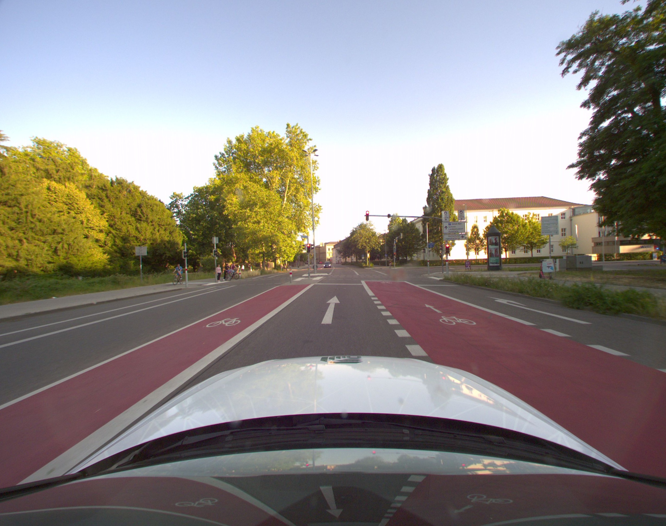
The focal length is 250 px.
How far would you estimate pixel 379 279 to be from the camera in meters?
21.6

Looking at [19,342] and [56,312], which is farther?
[56,312]

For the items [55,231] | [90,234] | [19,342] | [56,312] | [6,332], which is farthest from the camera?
[90,234]

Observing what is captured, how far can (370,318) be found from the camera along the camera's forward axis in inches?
261

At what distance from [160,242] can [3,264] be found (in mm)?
15870

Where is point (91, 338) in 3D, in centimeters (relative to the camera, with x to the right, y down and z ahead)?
(-562, 174, 569)

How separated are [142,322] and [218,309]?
2157 millimetres

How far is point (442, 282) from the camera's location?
18.7 m

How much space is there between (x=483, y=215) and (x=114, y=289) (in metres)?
71.5

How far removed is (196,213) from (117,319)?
170 feet

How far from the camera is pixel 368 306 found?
851 centimetres

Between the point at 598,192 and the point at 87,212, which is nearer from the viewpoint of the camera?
the point at 598,192

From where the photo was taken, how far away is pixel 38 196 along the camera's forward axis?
95.7ft

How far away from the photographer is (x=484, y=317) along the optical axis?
6704 millimetres

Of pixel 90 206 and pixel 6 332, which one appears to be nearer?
pixel 6 332

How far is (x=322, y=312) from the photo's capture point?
7.40 meters

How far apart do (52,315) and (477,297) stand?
17.4 m

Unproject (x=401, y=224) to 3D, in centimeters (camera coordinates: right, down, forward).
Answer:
(1572, -888, 6090)

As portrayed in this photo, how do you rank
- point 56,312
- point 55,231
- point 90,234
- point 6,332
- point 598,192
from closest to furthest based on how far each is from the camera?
point 6,332 < point 56,312 < point 598,192 < point 55,231 < point 90,234

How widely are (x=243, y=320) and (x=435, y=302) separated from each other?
651 cm

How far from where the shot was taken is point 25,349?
5165mm

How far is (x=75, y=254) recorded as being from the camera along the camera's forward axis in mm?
28842

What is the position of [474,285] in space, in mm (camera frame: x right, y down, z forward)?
(8220, 1399, 14997)
